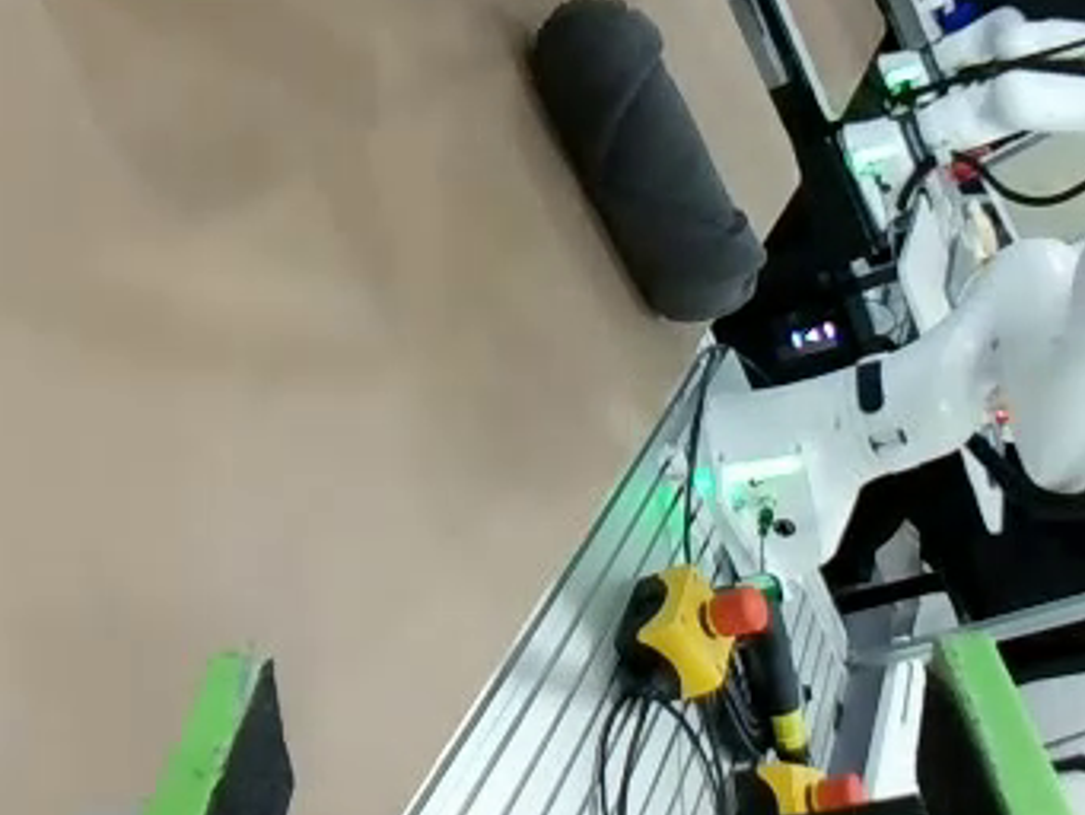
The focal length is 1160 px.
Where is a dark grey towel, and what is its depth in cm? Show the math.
Position in the image: (692, 253)
Edges: (569, 5), (719, 315)
Size in the image = √((719 − 569)² + (315 − 5)²) = 344 px
Actual size ≈ 20.9 cm
Distance = focal length × actual size ÷ size in the image = 1160 × 20.9 ÷ 344 = 70.5 cm
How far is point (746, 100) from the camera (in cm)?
108.4
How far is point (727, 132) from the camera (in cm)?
98.5
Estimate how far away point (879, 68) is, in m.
2.578
